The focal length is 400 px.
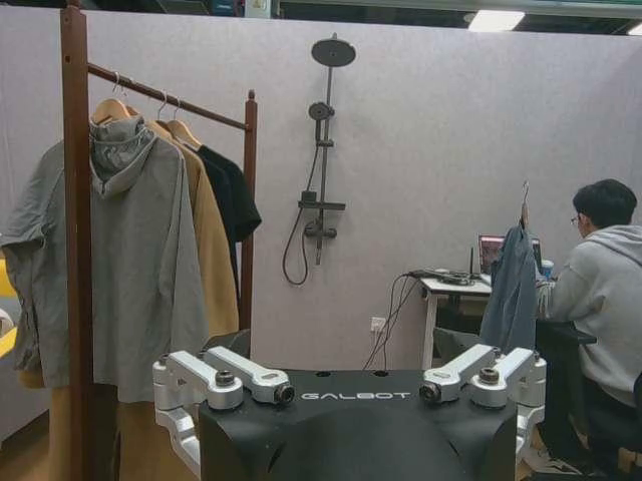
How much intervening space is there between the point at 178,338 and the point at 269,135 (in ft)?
5.661

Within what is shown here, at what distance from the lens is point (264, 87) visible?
2.359 m

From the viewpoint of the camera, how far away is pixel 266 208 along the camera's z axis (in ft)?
7.927

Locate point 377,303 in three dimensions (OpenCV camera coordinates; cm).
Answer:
(33.9, 35.0, 246.8)

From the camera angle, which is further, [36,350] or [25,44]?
[25,44]

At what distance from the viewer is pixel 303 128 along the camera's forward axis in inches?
93.53

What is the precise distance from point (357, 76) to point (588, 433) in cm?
205.4

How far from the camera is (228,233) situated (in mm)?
1094

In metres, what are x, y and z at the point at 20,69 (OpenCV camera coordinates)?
(-1.741, -1.023, 2.258)

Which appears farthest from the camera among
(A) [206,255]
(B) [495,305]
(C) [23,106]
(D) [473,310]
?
(C) [23,106]

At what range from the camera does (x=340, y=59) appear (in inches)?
79.58

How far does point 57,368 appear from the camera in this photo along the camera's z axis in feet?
3.196

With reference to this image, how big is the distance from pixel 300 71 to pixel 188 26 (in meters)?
0.723

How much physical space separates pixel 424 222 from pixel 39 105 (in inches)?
96.05

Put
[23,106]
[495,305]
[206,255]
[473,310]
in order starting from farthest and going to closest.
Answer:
[23,106]
[473,310]
[495,305]
[206,255]

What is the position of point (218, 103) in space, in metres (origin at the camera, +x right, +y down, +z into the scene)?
(-0.630, -0.862, 2.369)

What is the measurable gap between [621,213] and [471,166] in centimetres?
98.8

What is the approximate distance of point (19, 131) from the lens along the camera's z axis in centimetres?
229.2

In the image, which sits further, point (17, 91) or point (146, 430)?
point (17, 91)

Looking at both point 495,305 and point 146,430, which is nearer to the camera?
point 146,430

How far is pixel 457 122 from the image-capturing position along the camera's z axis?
7.697ft

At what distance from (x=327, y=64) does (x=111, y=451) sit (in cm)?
190.9

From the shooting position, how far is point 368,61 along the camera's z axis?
2327mm
